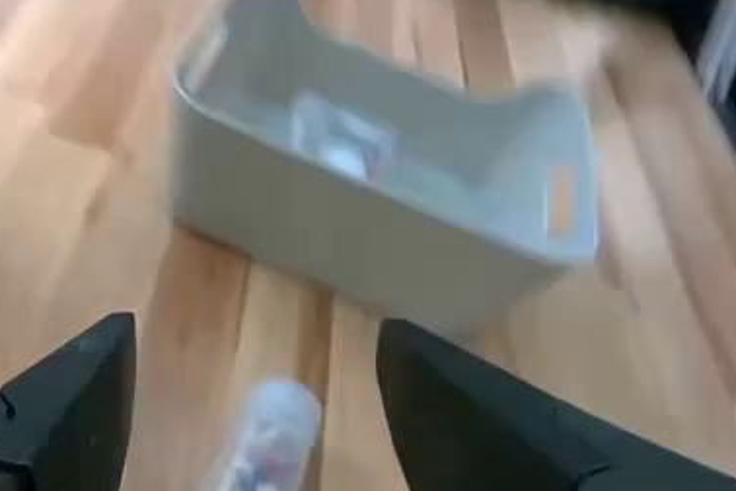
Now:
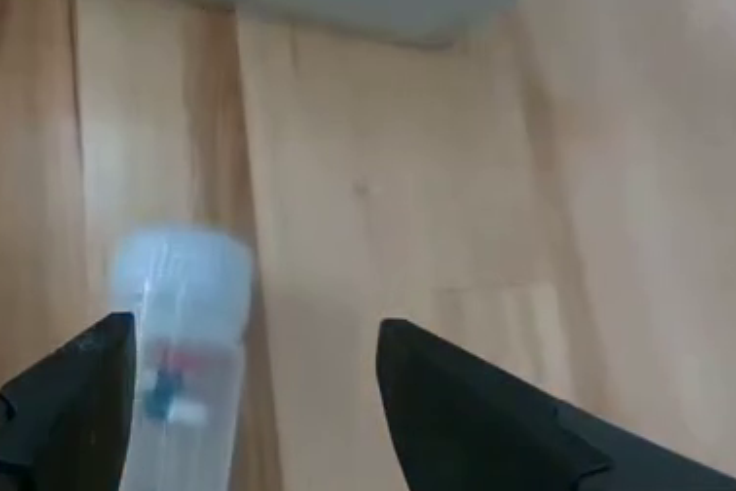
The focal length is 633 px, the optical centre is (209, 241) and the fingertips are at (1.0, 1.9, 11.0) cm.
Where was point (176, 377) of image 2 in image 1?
[263, 472]
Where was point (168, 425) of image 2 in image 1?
out of view
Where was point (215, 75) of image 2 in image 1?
[316, 326]
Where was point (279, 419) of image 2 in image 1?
out of view
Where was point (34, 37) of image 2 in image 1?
[225, 285]
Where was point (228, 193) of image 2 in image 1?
[313, 388]
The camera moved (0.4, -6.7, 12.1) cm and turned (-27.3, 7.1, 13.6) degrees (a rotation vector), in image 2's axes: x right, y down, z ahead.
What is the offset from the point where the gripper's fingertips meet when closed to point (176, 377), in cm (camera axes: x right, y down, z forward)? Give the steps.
Match in image 1: (263, 472)
Lens distortion: small
Corrected for the turn = (263, 472) rotated by (27.3, -7.1, -13.6) degrees = (198, 154)
Shift in y = 154 - 377 = -223 px
Pixels from centre = 154 - 241 = -87 px
Depth = (focal length · move down - pixels from centre · move ahead) / shift = (633 · (-6.7) - (-87) · 12.1) / (-223) = (-4241.1 - (-1052.7)) / (-223) = -3188.4 / (-223) = 14.3 cm
Right of the camera = (x - centre x) · depth / focal length = (176 - 209) · 14.3 / 633 = -0.7 cm
Down from the camera = (y - centre y) · depth / focal length = (377 - 241) · 14.3 / 633 = 3.1 cm
From the fingertips = (right, down, depth) - fingertips = (-0.7, 3.1, 14.3) - (1.0, 1.9, 11.0) = (-1.7, 1.2, 3.3) cm
Between the fingers? no
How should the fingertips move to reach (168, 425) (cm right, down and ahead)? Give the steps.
Match in image 1: out of view, so can't triangulate
Depth by eye ≈ 13.4 cm
Right of the camera = (x - centre x) · depth / focal length = (168 - 209) · 13.4 / 633 = -0.9 cm
Down from the camera = (y - centre y) · depth / focal length = (425 - 241) · 13.4 / 633 = 3.9 cm
From the fingertips = (right, down, depth) - fingertips = (-0.9, 3.9, 13.4) - (1.0, 1.9, 11.0) = (-1.9, 2.0, 2.4) cm
Between the fingers? no
